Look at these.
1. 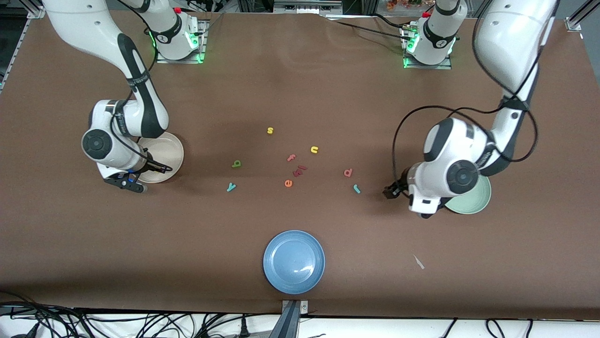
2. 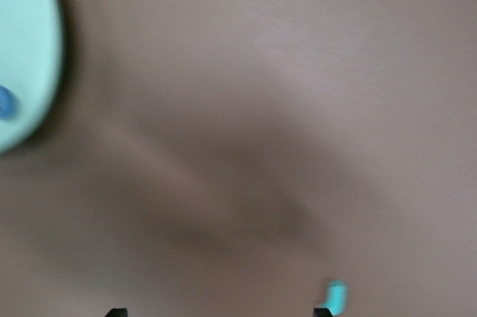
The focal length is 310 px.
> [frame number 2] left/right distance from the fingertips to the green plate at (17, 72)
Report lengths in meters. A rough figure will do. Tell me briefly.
0.16 m left, more or less.
